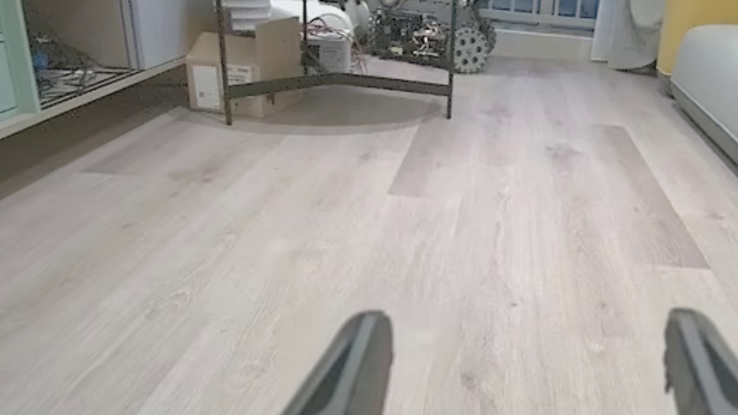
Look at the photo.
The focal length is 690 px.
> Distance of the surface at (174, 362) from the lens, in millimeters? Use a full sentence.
The surface at (174, 362) sits 1066 millimeters from the camera.
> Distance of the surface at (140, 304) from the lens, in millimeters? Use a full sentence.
The surface at (140, 304) sits 1229 millimeters from the camera.
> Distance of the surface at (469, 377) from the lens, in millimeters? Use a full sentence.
The surface at (469, 377) sits 991 millimeters from the camera.
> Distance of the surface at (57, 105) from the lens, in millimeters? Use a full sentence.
The surface at (57, 105) sits 1718 millimeters from the camera.
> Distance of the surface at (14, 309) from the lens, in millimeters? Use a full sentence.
The surface at (14, 309) sits 1227 millimeters from the camera.
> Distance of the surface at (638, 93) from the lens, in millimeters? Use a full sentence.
The surface at (638, 93) sits 2775 millimeters from the camera.
